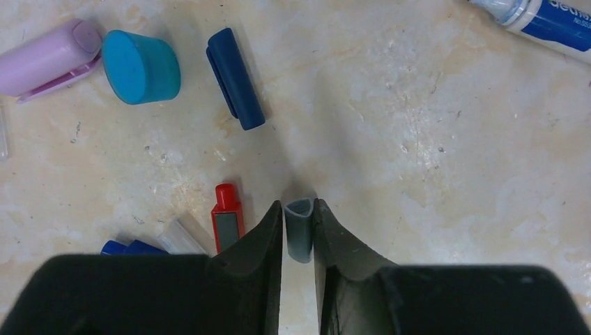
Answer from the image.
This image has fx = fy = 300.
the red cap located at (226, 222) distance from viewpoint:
14.5 cm
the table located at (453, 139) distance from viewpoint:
14.4 cm
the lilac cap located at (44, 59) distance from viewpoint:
11.5 cm
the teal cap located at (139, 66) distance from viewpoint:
10.7 cm
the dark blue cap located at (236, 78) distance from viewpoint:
12.7 cm
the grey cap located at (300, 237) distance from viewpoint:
12.9 cm
